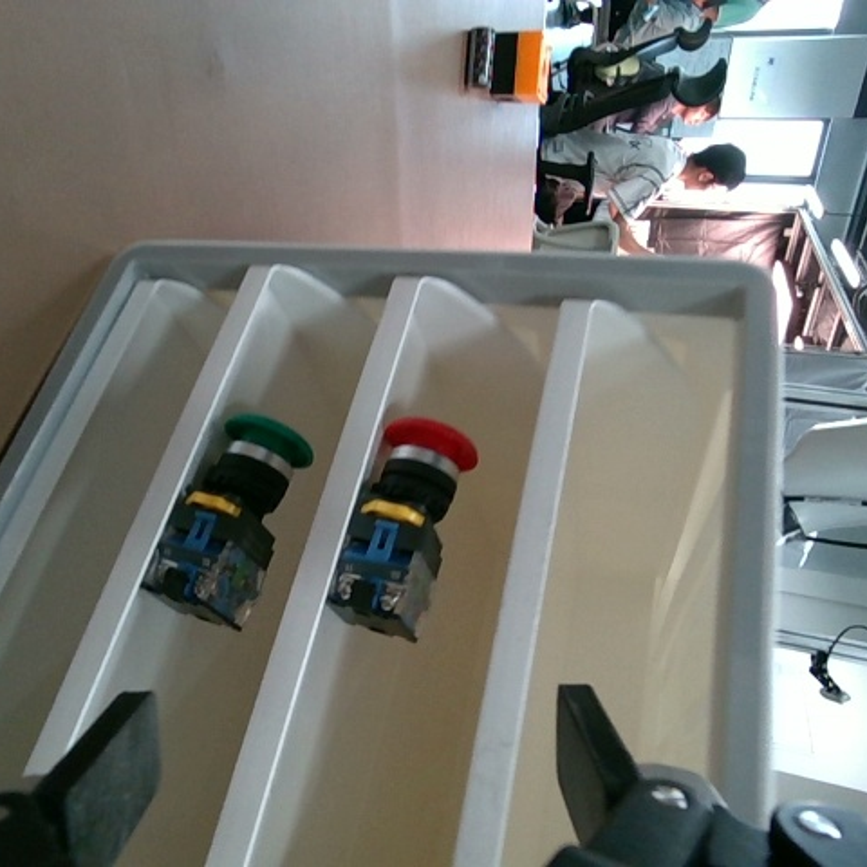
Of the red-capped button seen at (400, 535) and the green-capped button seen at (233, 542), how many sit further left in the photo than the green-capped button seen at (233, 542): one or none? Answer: none
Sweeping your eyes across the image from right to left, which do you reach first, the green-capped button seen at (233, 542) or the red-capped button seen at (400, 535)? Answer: the red-capped button
